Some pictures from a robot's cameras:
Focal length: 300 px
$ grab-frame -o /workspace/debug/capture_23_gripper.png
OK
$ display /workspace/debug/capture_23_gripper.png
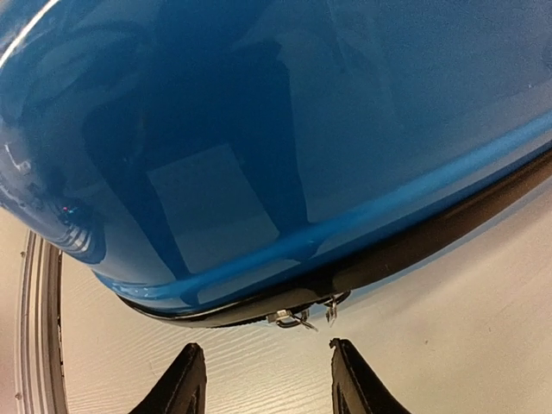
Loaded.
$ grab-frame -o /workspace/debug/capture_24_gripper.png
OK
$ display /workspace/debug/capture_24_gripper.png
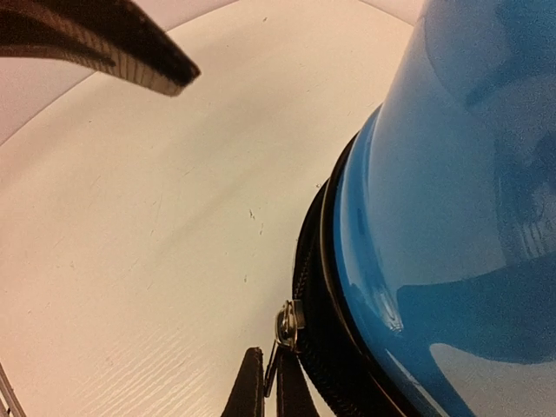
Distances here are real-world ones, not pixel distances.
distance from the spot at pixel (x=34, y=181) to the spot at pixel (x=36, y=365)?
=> roughly 19.4 cm
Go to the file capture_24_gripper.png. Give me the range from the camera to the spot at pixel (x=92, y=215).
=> roughly 23.9 cm
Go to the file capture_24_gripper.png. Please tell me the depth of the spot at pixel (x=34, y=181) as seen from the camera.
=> roughly 25.8 cm
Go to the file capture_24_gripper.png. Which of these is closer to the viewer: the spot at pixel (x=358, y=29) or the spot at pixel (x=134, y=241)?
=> the spot at pixel (x=134, y=241)
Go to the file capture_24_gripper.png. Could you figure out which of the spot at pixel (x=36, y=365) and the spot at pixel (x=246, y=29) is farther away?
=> the spot at pixel (x=246, y=29)
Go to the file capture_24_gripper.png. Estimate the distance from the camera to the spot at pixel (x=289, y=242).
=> roughly 22.8 cm
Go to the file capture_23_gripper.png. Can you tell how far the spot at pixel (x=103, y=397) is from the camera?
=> roughly 22.4 cm
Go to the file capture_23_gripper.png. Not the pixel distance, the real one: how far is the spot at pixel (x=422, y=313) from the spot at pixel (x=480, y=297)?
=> roughly 4.6 cm
